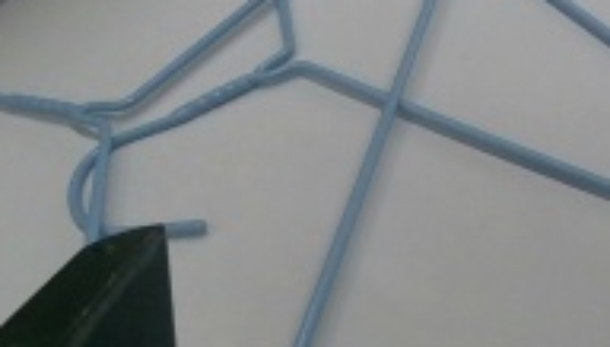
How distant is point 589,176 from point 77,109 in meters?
0.190

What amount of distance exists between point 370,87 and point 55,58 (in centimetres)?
13.6

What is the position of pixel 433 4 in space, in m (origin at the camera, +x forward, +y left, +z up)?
(0.282, -0.052, 0.067)

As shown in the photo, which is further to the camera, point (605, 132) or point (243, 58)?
point (243, 58)

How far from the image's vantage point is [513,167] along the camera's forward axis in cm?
22.7

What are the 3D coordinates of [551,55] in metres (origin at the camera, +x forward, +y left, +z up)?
(0.257, -0.092, 0.044)

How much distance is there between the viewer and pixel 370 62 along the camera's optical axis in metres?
0.270

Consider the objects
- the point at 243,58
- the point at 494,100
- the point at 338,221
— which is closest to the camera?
the point at 338,221

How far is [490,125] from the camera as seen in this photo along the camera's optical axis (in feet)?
0.788

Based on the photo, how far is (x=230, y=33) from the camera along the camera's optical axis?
295 millimetres

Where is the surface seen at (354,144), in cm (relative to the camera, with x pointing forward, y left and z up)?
(24.5, -1.8, 1.0)

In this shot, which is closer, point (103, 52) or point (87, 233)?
point (87, 233)

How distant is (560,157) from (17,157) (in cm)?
19.7

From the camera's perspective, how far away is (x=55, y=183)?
25.6 cm

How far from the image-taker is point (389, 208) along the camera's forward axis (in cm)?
22.5

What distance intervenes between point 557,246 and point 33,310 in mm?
168

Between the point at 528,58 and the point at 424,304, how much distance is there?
110mm

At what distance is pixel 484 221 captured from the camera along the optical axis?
21.5cm

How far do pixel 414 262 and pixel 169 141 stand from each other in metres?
0.104

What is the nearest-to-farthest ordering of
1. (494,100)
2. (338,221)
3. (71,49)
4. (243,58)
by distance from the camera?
1. (338,221)
2. (494,100)
3. (243,58)
4. (71,49)

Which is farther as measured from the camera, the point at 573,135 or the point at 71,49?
the point at 71,49

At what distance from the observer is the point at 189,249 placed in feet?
0.745

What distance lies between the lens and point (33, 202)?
25.2 centimetres
